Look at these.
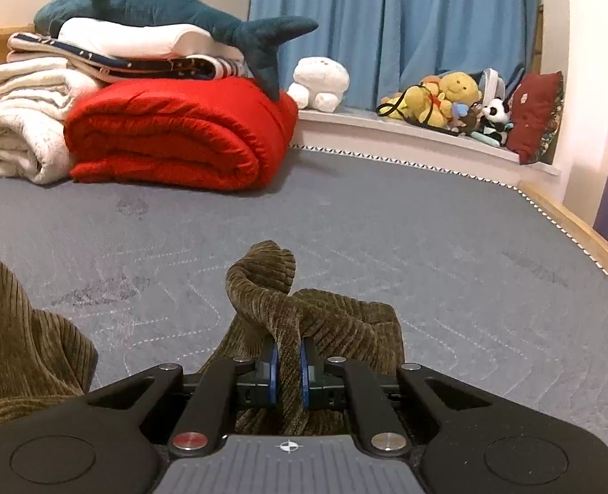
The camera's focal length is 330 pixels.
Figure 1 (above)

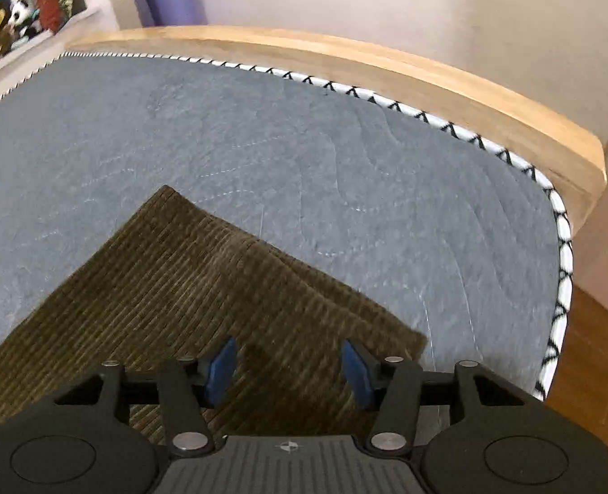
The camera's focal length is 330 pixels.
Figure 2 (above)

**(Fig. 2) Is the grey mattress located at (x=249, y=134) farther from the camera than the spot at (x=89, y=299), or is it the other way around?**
the grey mattress located at (x=249, y=134)

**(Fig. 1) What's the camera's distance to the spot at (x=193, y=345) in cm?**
approximately 31.1 cm

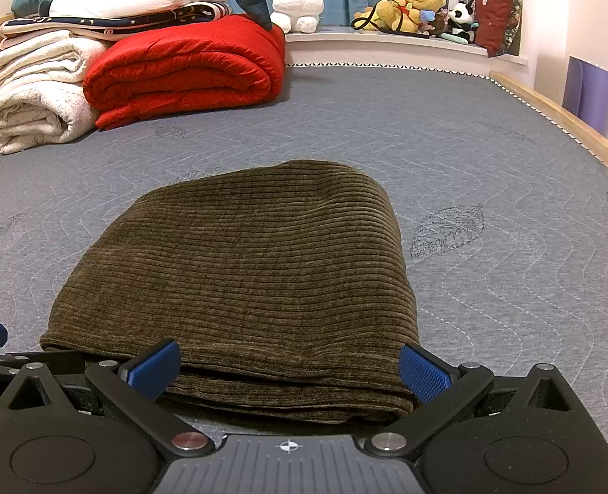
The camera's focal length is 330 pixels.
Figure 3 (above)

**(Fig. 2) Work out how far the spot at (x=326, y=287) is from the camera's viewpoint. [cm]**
approximately 20.7 cm

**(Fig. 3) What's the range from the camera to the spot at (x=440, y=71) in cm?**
approximately 116.0 cm

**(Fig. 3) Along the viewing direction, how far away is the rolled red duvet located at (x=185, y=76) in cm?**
approximately 75.2 cm

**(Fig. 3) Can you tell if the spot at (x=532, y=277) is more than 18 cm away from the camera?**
yes

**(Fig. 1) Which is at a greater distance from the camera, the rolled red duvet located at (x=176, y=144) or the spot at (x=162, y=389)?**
the rolled red duvet located at (x=176, y=144)

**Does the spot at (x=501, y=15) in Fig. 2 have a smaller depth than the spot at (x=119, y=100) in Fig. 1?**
yes

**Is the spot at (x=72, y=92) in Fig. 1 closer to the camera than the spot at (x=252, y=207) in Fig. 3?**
no

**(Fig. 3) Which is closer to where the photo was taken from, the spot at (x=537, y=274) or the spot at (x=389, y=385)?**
the spot at (x=389, y=385)

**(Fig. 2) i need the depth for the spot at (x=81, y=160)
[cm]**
approximately 35.5 cm

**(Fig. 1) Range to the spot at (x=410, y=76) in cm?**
approximately 150.4 cm

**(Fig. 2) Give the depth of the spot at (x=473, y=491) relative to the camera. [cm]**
approximately 3.8 cm

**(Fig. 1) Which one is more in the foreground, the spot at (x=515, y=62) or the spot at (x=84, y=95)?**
the spot at (x=84, y=95)

